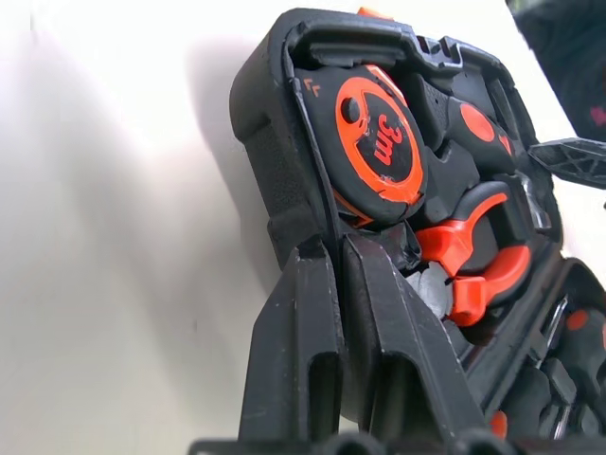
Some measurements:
lens-to-tape measure at pixel (380, 141) distance (centimetres) ... 11.8
lens-to-spot at pixel (278, 190) distance (centimetres) ... 10.8
lens-to-spot at pixel (301, 112) distance (centimetres) ... 9.8
lens-to-spot at pixel (114, 345) distance (centimetres) ... 9.4
lens-to-spot at pixel (358, 134) distance (centimetres) ... 11.3
lens-to-spot at pixel (411, 304) distance (centimetres) ... 6.8
the spot at pixel (583, 282) camera depth (centimetres) ... 20.7
